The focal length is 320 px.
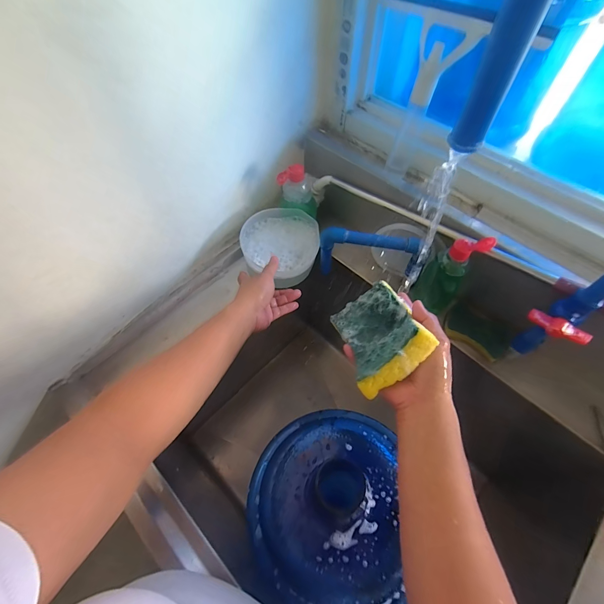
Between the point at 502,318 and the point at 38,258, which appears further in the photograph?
the point at 502,318

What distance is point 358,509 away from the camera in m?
0.393

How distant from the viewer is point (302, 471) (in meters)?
0.435

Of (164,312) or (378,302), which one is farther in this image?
(164,312)

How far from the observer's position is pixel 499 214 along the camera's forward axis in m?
0.533

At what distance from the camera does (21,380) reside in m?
0.460

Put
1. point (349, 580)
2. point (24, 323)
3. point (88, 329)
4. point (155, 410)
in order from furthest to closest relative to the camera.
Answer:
1. point (88, 329)
2. point (24, 323)
3. point (349, 580)
4. point (155, 410)

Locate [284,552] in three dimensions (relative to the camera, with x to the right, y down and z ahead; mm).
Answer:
(-21, 308, 392)

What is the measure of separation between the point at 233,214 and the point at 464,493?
553 millimetres

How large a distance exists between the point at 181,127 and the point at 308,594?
61.2 centimetres

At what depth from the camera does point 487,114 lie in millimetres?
181

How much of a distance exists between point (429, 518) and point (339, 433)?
0.615 ft

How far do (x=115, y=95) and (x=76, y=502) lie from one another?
1.294 ft

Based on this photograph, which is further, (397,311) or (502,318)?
(502,318)

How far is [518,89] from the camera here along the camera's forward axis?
55.8 cm

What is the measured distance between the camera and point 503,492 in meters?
0.701

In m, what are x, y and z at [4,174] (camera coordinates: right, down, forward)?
(-0.299, -0.128, 0.320)

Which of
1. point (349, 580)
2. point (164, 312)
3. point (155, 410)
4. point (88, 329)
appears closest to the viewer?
point (155, 410)

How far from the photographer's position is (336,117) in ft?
2.079

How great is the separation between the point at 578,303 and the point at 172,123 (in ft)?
1.852

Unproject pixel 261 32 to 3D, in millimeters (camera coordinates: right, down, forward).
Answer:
(-56, -380, 450)

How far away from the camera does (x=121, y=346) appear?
554mm

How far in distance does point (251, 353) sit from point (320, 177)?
19.51 inches
